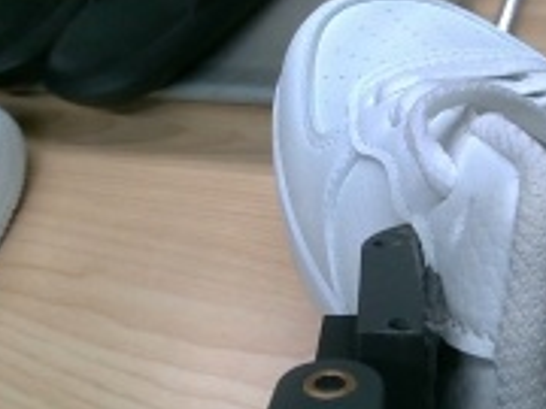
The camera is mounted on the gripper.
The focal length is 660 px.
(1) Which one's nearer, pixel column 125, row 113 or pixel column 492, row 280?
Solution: Looks like pixel column 492, row 280.
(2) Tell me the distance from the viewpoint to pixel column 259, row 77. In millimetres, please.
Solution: About 370 mm from the camera.
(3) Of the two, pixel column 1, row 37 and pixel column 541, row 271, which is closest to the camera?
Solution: The nearer one is pixel column 541, row 271.
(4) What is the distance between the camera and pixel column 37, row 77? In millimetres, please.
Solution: That's 425 mm.
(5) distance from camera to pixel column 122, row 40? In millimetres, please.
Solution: It's roughly 381 mm from the lens.
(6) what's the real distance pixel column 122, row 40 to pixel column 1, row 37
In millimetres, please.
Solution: My estimate is 90 mm.
